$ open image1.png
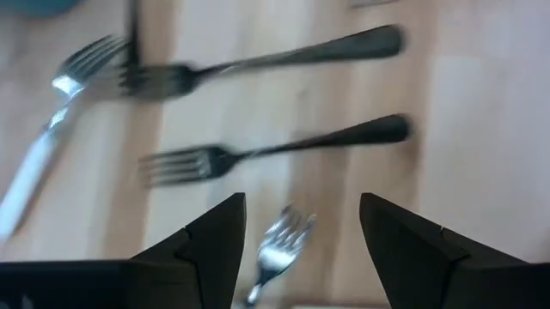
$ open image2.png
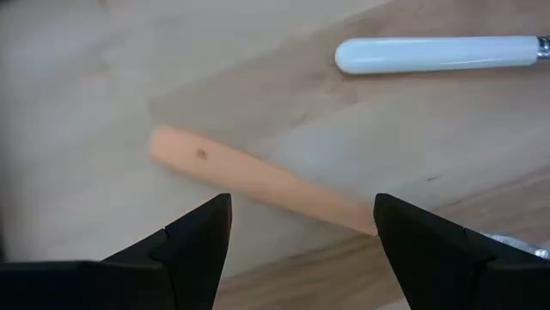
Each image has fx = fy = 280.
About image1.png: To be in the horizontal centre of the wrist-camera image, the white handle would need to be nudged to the right.
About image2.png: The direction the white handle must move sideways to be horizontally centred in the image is left.
